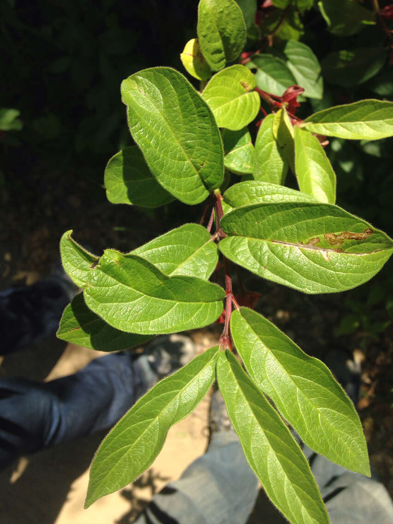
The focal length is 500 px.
Question: Estimate depth: the green leaf located at (301,391). In centimeters, please. Roughly is fine.
Answer: 20

Question: What's the spatial distance between the green leaf located at (301,391) and the red stem located at (228,308)? In centimeters, please. Roughly is fine.
Answer: 5

Question: Estimate the distance that separates the spot at (257,440) and the spot at (282,237). In centimeters, please. Roughly is fine.
Answer: 8

